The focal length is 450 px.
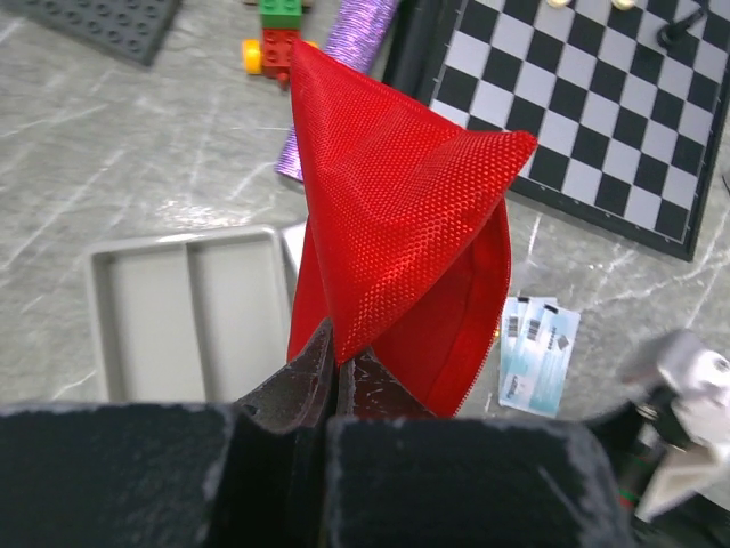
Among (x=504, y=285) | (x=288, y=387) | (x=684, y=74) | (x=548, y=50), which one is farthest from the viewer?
(x=684, y=74)

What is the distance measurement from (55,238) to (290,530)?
376mm

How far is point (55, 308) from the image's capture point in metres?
0.35

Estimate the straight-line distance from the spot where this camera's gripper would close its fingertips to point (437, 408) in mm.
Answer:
70

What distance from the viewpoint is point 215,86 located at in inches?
14.97

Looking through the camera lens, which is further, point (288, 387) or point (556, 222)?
point (556, 222)

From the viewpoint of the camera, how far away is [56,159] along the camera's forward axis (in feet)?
1.16

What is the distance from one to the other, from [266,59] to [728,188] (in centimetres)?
49.5

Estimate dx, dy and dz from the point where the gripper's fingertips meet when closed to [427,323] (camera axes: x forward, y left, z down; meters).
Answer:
(0.034, -0.032, 0.001)

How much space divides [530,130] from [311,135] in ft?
1.12

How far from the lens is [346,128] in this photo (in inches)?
5.18

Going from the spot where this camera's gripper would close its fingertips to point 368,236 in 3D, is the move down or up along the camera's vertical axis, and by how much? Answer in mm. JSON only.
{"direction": "up", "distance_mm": 27}

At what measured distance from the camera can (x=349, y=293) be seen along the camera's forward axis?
0.11m

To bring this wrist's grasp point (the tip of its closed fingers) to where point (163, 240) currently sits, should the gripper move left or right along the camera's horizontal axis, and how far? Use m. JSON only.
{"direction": "left", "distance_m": 0.144}

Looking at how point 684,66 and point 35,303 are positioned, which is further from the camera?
point 684,66

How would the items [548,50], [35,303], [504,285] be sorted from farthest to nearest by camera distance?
[548,50], [35,303], [504,285]

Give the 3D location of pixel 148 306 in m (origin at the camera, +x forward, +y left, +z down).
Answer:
(0.358, 0.173, 0.024)

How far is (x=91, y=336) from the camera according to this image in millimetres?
351

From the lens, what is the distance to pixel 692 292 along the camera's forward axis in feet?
1.52

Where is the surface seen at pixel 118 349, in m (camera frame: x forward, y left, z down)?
(0.349, 0.193, 0.058)

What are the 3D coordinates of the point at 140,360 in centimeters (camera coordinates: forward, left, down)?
(35.4, 17.8, 6.6)

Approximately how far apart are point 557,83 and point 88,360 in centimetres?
47.8

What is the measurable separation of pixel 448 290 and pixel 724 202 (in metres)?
0.47

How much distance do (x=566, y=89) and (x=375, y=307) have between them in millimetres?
416

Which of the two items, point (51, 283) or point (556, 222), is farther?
point (556, 222)

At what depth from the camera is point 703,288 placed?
1.527 ft

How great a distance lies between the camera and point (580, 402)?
0.43 m
